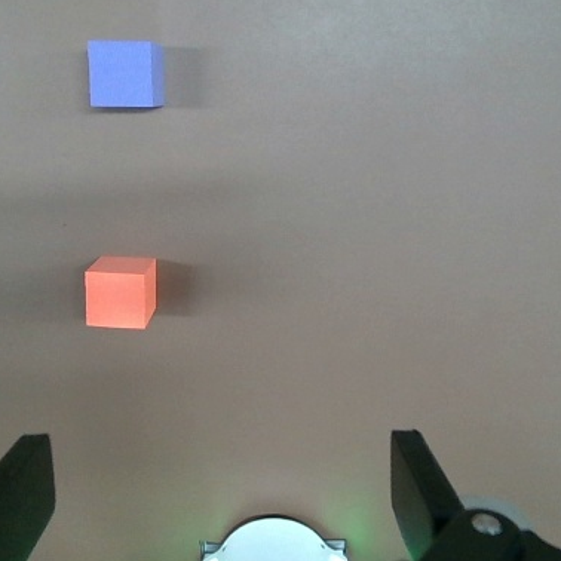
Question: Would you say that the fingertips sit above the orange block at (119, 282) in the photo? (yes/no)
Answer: No.

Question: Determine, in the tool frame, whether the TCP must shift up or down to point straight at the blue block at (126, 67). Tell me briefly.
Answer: The gripper should go up.

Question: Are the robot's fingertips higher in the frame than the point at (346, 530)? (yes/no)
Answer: Yes.

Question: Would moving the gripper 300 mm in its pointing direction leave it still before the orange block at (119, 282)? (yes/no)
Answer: Yes.

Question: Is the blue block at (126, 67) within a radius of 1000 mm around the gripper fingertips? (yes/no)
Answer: Yes.

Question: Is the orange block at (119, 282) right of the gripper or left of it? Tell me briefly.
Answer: Easy: left.

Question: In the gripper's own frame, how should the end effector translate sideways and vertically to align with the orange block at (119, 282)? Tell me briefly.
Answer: You'd move 129 mm left and 41 mm down.

